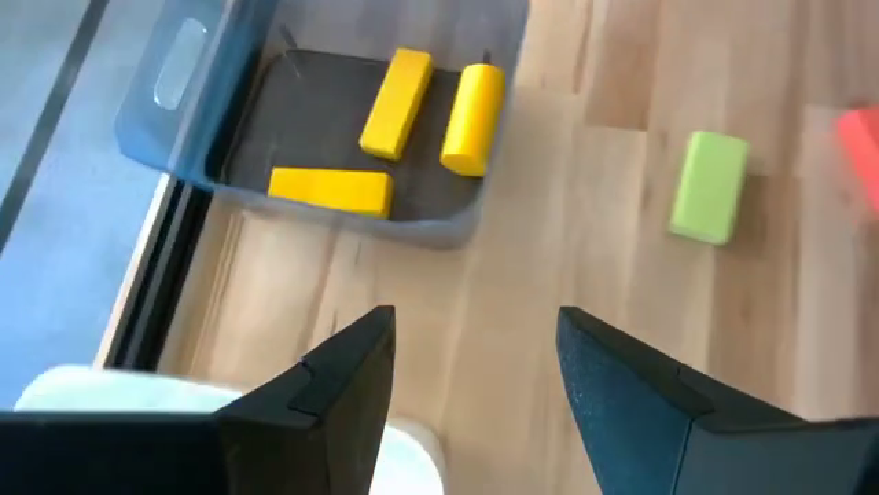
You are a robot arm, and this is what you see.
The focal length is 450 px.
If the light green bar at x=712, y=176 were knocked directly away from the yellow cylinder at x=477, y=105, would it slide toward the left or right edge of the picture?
Right

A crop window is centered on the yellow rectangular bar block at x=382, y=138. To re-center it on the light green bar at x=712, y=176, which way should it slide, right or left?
Right

